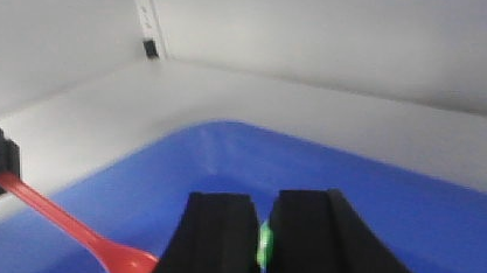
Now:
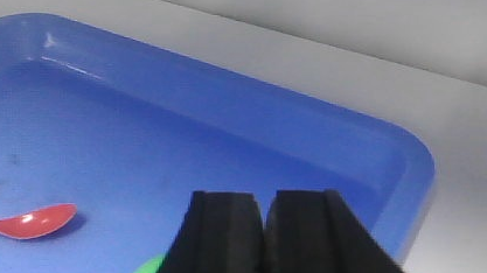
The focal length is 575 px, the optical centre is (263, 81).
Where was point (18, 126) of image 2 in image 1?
hidden
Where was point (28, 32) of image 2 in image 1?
[207, 142]
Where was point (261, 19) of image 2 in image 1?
[479, 107]
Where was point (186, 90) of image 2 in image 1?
[386, 208]
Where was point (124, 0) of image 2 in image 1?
[315, 98]
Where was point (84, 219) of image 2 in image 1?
out of view
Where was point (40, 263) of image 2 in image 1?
out of view
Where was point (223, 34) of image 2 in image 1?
[432, 130]
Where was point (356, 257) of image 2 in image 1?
on the gripper
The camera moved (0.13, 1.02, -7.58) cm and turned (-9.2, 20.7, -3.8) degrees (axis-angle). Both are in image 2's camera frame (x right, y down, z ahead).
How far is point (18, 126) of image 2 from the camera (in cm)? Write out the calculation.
Match in image 1: hidden, so can't triangulate
Estimated depth ≈ 35.7 cm
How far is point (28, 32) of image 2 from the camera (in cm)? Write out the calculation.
Match in image 1: (207, 142)
Lens distortion: small
Without the rotation = (207, 142) rotated by (9.2, -20.7, 3.8) degrees = (-22, 38)
Disparity in x = -22 − 28 = -50 px
Pixels from centre = -22 − 263 = -285 px
Depth = (focal length × move right − pixels from centre × move ahead) / disparity = (575 × 0.13 − (-285) × (-7.58)) / (-50) = (74.75 − 2160.3) / (-50) = -2085.55 / (-50) = 41.7 cm
